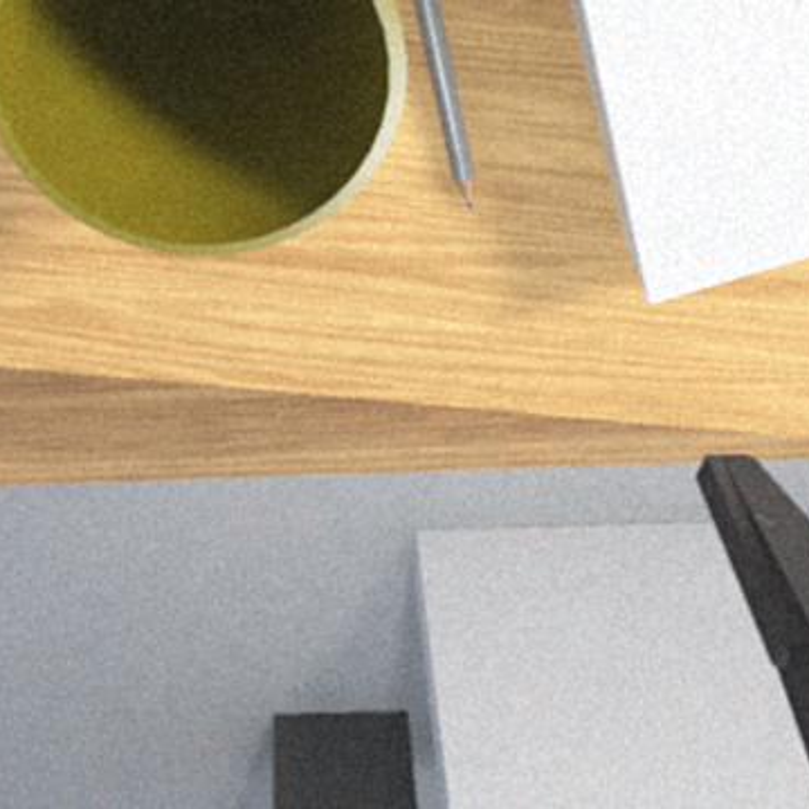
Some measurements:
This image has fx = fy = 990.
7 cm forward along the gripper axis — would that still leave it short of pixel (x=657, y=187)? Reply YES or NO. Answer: YES
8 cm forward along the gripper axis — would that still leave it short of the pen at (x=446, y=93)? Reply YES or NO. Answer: YES
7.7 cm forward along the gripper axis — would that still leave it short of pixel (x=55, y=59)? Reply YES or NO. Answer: YES
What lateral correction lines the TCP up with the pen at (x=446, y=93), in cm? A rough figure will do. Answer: Roughly 6 cm to the right.
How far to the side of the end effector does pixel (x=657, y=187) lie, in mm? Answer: Maybe 118 mm to the right.
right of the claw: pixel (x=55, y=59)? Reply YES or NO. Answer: NO
